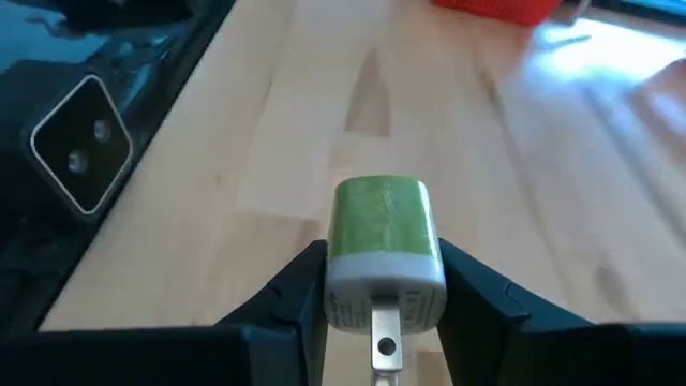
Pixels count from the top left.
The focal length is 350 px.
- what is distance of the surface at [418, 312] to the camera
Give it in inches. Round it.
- The range from the camera to the surface at [418, 312] is 3 inches.
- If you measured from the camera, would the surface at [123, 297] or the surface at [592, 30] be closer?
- For the surface at [123, 297] versus the surface at [592, 30], closer to the camera is the surface at [123, 297].
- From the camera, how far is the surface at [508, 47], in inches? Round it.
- Along the camera's viewing axis, the surface at [508, 47] is 14 inches out.
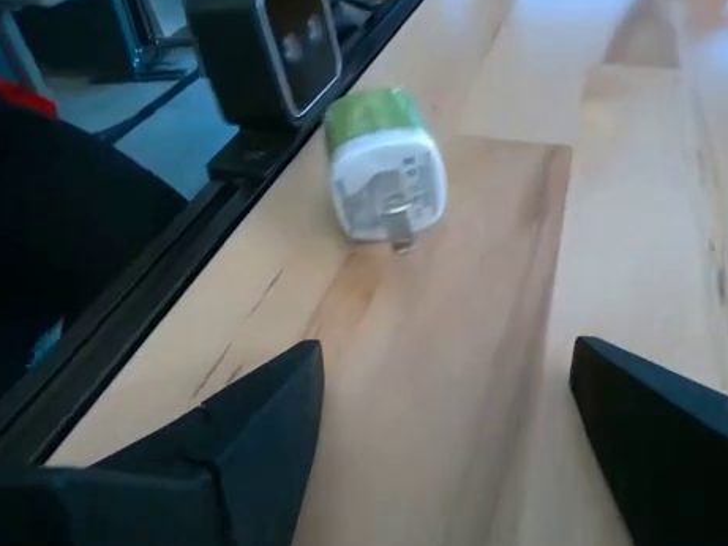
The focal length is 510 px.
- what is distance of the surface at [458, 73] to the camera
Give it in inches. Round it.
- The range from the camera to the surface at [458, 73] is 7 inches.
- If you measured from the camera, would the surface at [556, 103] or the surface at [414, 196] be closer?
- For the surface at [556, 103] versus the surface at [414, 196], closer to the camera is the surface at [414, 196].
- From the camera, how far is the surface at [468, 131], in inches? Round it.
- Along the camera's viewing axis, the surface at [468, 131] is 6 inches out.
